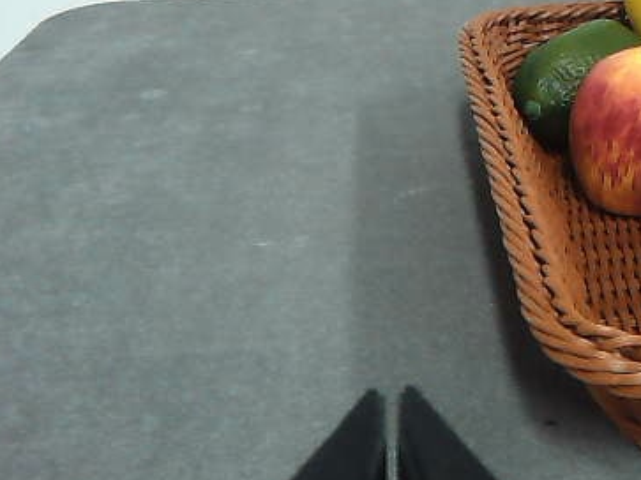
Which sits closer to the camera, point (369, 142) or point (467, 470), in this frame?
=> point (467, 470)
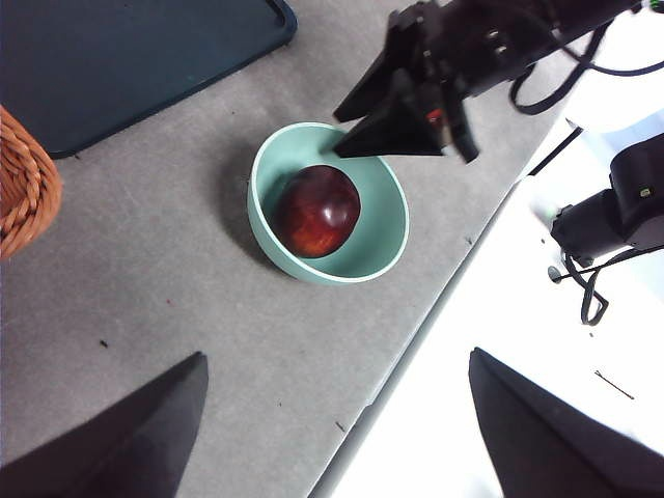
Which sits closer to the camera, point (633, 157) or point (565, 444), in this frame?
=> point (565, 444)
